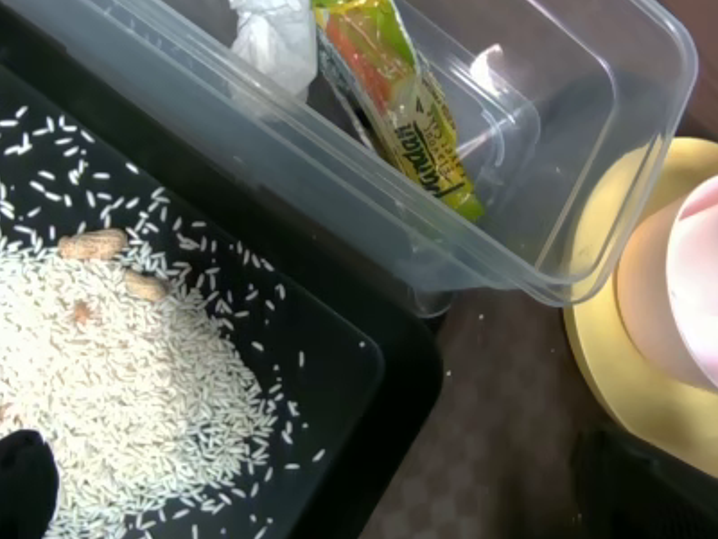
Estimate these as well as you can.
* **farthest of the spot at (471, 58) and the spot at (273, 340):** The spot at (471, 58)
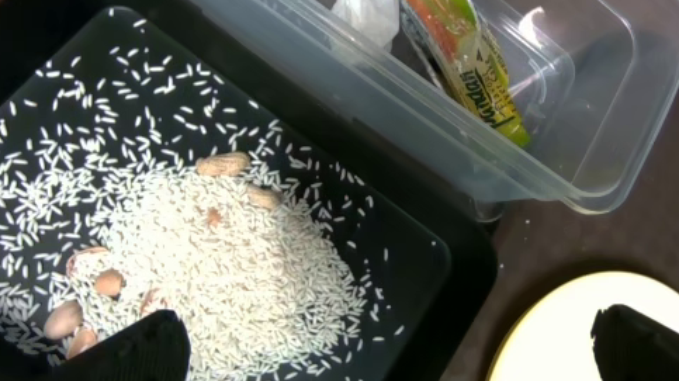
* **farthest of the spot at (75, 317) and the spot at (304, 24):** The spot at (75, 317)
